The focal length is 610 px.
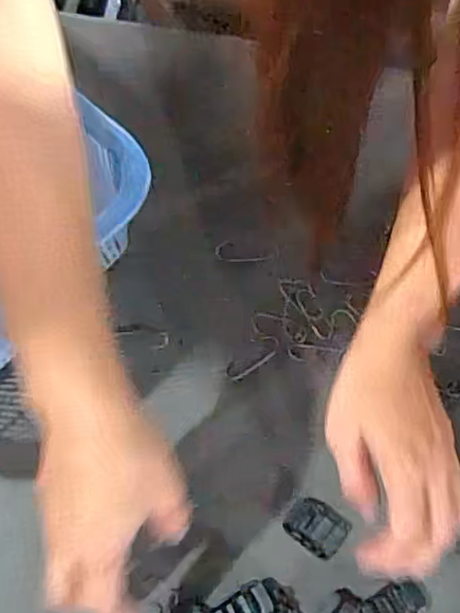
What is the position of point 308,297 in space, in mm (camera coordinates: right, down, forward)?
(57, -5, 434)

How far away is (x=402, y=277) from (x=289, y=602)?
21.6 centimetres

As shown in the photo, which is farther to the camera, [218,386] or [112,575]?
[218,386]

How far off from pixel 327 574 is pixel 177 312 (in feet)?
0.672

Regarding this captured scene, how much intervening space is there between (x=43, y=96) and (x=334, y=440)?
221mm

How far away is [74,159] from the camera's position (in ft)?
1.000

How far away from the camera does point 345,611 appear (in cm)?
36.8

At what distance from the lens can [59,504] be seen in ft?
1.064

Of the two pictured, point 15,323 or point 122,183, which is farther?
point 122,183

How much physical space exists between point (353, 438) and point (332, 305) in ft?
0.402

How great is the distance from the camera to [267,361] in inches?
17.01

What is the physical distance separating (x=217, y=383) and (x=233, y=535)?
10.3cm

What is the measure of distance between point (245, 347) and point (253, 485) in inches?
3.79

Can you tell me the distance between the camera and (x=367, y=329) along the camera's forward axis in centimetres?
33.4

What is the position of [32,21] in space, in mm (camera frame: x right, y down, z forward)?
(-81, -119, 285)

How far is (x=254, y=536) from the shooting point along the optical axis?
0.392 metres

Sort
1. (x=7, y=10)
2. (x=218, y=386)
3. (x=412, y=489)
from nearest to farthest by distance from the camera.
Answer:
(x=7, y=10)
(x=412, y=489)
(x=218, y=386)

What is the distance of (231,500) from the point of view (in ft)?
1.324

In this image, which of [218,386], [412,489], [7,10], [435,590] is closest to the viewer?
[7,10]

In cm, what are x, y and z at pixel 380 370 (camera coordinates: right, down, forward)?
(8.3, 3.6, 32.6)

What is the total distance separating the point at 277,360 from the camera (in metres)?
0.431

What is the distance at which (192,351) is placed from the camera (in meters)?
0.440

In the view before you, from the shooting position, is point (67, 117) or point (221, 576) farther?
point (221, 576)
